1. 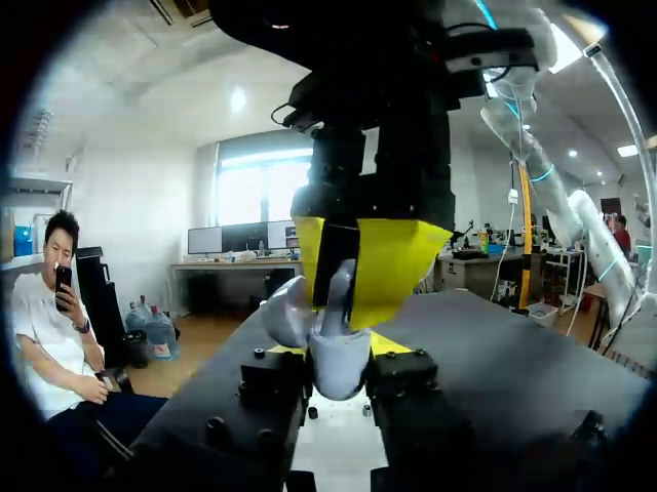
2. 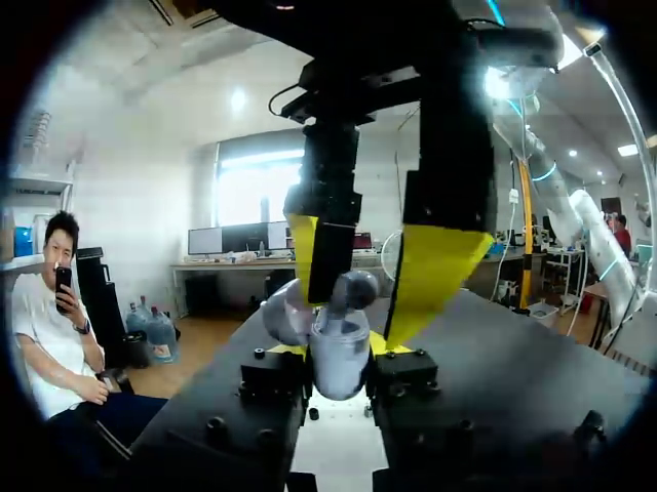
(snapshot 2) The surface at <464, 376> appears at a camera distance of 0.7 ft.
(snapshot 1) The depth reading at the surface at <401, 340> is 1.2 ft.
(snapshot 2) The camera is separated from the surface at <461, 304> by 1.7 ft.
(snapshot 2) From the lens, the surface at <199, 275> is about 8.3 ft away.
